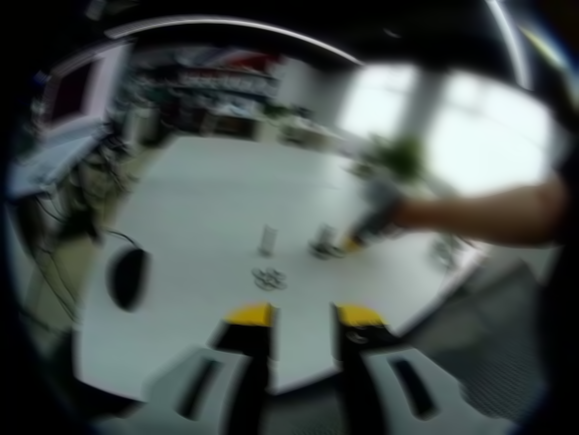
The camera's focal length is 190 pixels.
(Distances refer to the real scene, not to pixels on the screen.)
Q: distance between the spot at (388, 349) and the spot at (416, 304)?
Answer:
0.37 m
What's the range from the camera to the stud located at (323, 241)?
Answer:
0.38 m
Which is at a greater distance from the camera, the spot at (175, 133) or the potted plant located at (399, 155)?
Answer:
the spot at (175, 133)
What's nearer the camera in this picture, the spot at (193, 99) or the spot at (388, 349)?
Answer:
the spot at (388, 349)
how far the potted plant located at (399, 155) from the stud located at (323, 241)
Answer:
0.84 m
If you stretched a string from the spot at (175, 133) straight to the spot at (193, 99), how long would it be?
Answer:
1.29 m
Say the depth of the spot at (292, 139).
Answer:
4.43 m
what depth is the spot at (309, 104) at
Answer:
5.03 m
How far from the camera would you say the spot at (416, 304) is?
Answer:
0.34 m
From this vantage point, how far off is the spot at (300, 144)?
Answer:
4.16 m
